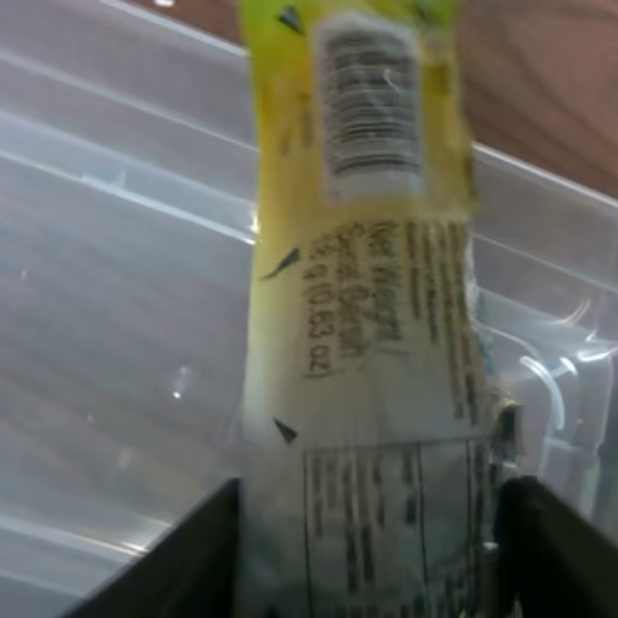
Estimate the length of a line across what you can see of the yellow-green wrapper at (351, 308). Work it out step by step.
Physical size ~ 3.4 cm
Opposite edges: (250, 308), (473, 309)
Size in the image = sqrt((473 - 250)**2 + (309 - 308)**2) = 223 px
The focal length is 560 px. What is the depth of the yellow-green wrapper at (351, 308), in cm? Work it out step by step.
Distance from the camera = focal length * physical size / size in the image = 560 * 3.4 / 223 = 8.5 cm
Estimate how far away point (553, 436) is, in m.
0.219
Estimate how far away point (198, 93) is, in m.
0.224
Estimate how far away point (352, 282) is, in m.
0.080
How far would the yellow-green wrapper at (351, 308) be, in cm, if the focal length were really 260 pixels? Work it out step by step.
Distance from the camera = focal length * physical size / size in the image = 260 * 3.4 / 223 = 4.0 cm
